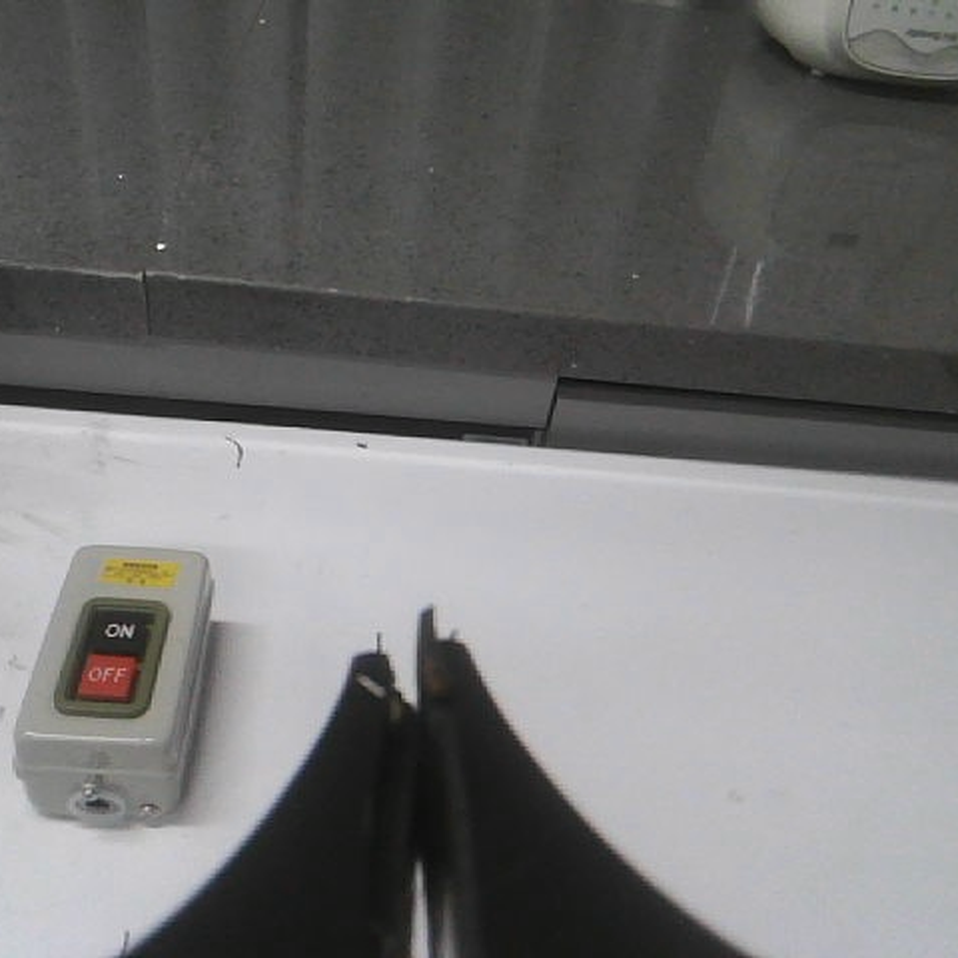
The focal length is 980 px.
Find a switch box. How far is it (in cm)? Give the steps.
Location: (106, 719)
Opposite edges: (89, 823), (134, 547)
Size in the image = √((134 - 89)² + (823 - 547)²) = 280 px
Real size ≈ 10.6 cm
Distance from the camera = focal length · real size / size in the image = 980 · 10.6 / 280 = 37.1 cm
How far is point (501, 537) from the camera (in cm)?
51.1
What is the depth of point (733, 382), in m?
0.529
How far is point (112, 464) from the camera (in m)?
0.523
